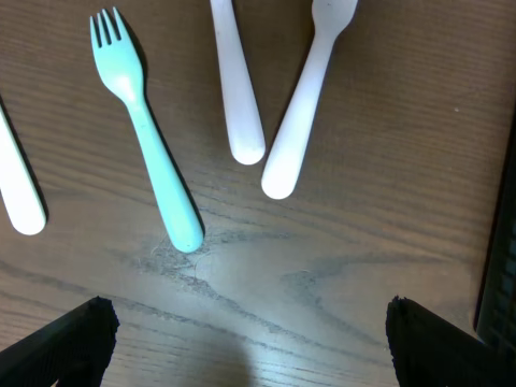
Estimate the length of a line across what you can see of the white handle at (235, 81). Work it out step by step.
Actual size ≈ 1.8 cm
Edges: (221, 84), (250, 78)
Apparent size = √((250 - 221)² + (84 - 78)²) = 30 px
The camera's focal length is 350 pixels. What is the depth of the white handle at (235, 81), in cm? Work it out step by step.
Depth = focal length · actual size / apparent size = 350 · 1.8 / 30 = 21.0 cm
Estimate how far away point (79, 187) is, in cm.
23.1
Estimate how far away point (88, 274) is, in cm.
24.2
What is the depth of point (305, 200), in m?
0.23
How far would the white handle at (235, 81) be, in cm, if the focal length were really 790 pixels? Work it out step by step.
Depth = focal length · actual size / apparent size = 790 · 1.8 / 30 = 47.4 cm
